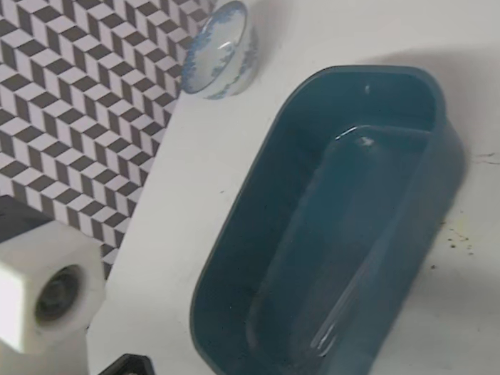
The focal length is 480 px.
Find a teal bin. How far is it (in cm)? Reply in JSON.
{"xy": [325, 237], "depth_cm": 40.7}
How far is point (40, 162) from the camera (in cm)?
66.8
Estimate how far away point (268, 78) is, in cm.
57.4
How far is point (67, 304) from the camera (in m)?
0.156
